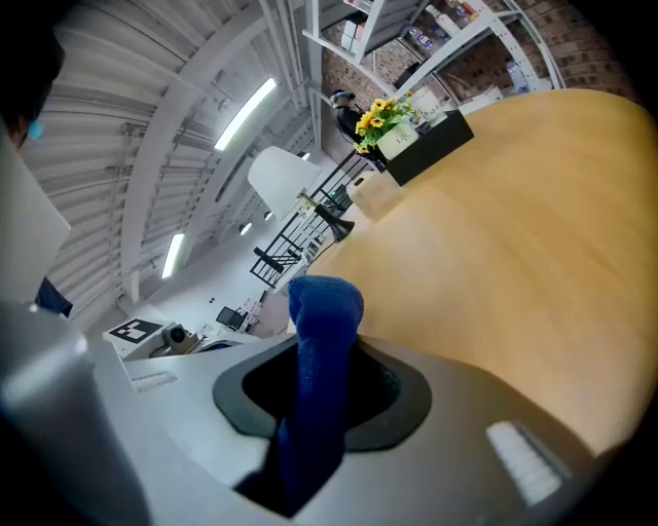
straight-line distance the folded cloth seen at x=321, y=369 to point x=191, y=299 ... 466.1 centimeters
point x=444, y=309 distance to camera ... 13.3 centimeters
line length point x=444, y=309 to point x=320, y=345 ... 13.7 centimeters
range to the folded cloth seen at x=321, y=369 ... 7.2 centimeters
farther of point x=387, y=181 and point x=191, y=299 ... point x=191, y=299
point x=401, y=126 depth ... 33.6 centimeters
distance from camera to point x=215, y=242 ... 437.7 centimeters
